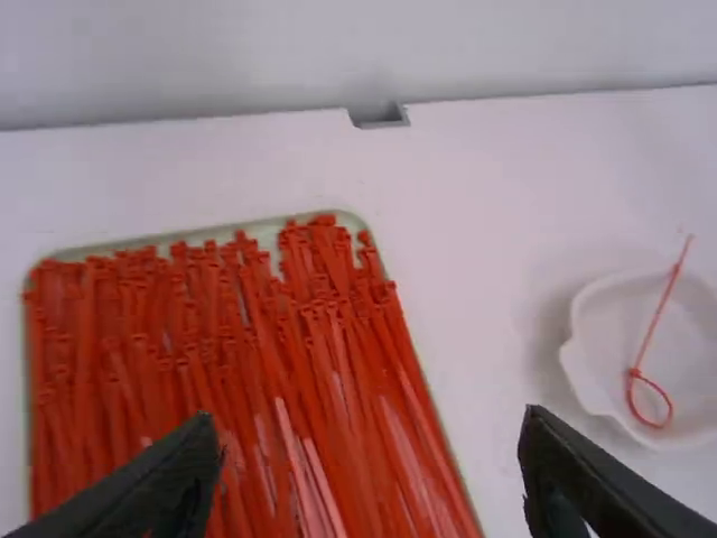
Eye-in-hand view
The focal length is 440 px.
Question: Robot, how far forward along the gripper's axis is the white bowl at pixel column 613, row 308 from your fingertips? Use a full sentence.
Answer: Looking down the gripper's axis, the fingertips are behind the white bowl at pixel column 613, row 308 by 29.5 cm.

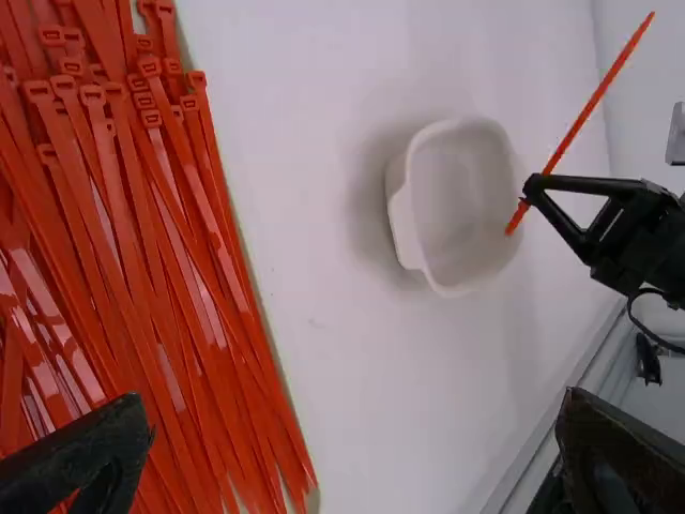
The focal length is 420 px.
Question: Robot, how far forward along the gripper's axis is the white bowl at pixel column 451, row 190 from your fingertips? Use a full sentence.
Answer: Looking down the gripper's axis, the fingertips are behind the white bowl at pixel column 451, row 190 by 33.6 cm.

